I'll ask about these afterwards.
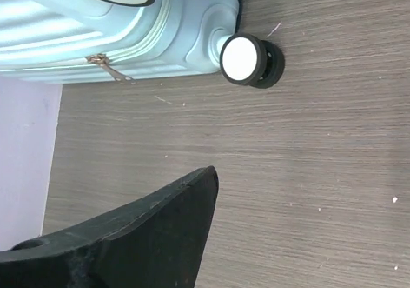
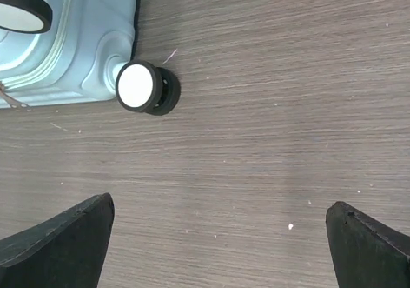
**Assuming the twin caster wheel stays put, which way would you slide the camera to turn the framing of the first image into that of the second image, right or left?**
right

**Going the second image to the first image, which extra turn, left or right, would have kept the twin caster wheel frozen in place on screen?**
right

